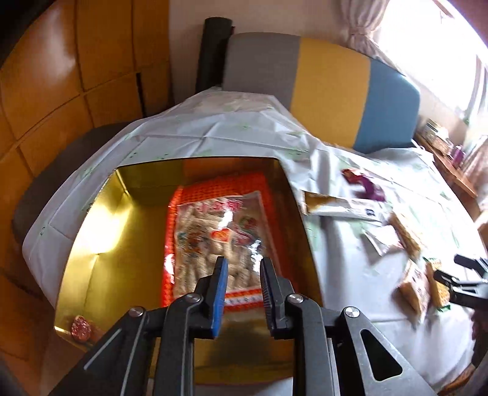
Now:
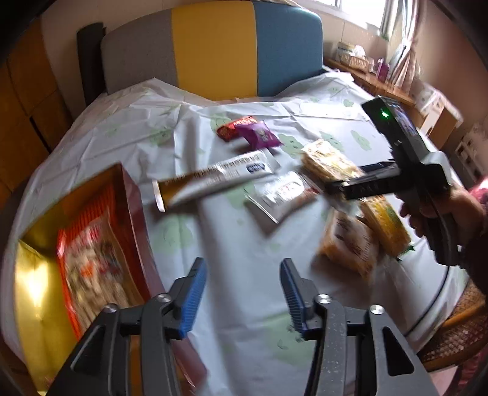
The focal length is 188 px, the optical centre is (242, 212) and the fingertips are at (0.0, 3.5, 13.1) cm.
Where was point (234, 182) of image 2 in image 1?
[356, 217]
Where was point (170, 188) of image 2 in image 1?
[313, 200]
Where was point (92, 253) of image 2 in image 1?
[229, 222]
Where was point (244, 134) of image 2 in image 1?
[365, 183]
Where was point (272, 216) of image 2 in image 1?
[379, 252]
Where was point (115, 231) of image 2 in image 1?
[267, 214]
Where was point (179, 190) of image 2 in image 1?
[320, 205]
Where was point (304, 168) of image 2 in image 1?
[392, 224]
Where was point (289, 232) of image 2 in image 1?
[384, 267]
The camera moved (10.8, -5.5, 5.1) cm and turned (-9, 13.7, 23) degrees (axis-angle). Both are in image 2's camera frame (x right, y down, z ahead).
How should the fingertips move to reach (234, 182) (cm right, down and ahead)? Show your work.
In image 1: (356, 217)
Lens distortion: too large to triangulate
Depth by eye ≈ 23.7 cm
Right of the camera = (x - centre x) · depth / focal length = (234 - 242) · 23.7 / 188 = -1.0 cm
Down from the camera = (y - centre y) · depth / focal length = (182 - 212) · 23.7 / 188 = -3.8 cm
Offset = (right, down, depth) - fingertips = (-1.0, -3.8, 23.7) - (0.0, 3.5, 13.1) = (-1.0, -7.3, 10.6) cm
Would closing now pinch that exact spot? no
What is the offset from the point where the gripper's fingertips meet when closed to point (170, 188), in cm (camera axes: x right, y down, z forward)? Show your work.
In image 1: (313, 200)
Lens distortion: too large to triangulate
Depth by eye ≈ 21.8 cm
Right of the camera ≈ -8.9 cm
Down from the camera ≈ -2.9 cm
Offset = (right, down, depth) - fingertips = (-8.9, -2.9, 21.8) - (0.0, 3.5, 13.1) = (-8.9, -6.4, 8.7) cm
Would closing now pinch that exact spot? no
